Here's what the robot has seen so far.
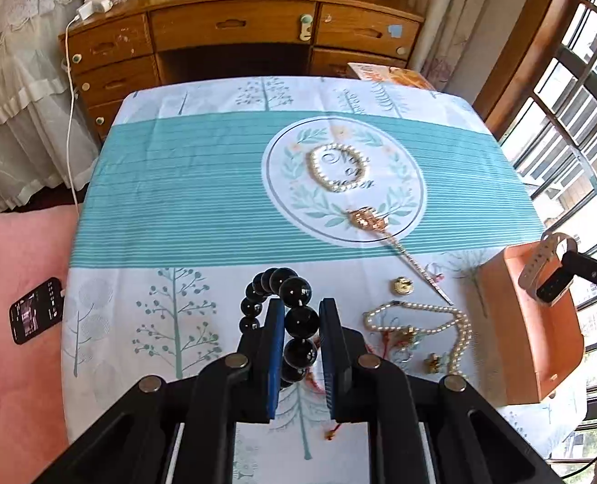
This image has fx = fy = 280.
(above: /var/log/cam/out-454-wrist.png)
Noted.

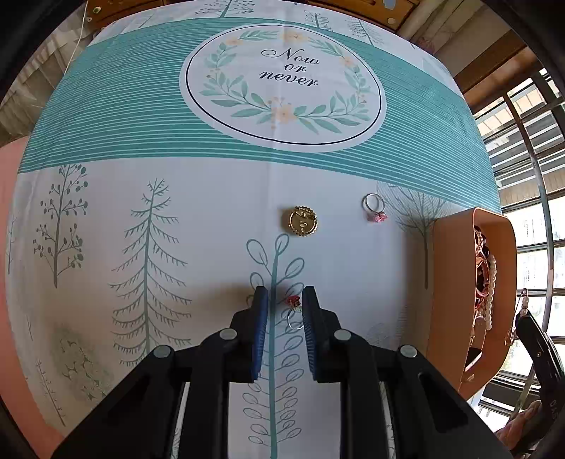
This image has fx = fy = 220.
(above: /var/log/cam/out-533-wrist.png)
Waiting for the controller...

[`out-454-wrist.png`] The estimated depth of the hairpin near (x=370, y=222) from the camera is 288 millimeters.
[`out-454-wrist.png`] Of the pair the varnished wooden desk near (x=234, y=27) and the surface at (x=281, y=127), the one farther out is the varnished wooden desk near (x=234, y=27).
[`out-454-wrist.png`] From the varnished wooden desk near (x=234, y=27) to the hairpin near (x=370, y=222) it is 745 millimeters.
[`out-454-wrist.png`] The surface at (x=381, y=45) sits 708 millimeters from the camera.
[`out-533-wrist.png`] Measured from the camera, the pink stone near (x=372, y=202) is 153 millimeters away.
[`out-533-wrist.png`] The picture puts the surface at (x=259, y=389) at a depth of 123 millimeters.
